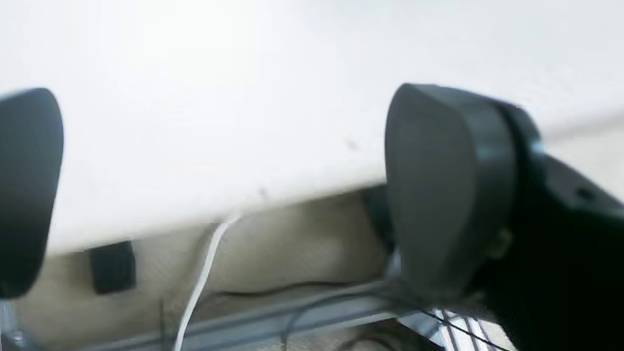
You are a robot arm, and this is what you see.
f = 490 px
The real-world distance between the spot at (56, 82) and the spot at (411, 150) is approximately 15.8 cm.
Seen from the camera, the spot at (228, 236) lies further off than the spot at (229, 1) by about 69.0 cm.
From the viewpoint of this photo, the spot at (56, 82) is 18.6 cm away.
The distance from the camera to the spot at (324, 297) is 85.1 cm.
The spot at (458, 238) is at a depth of 8.0 cm.
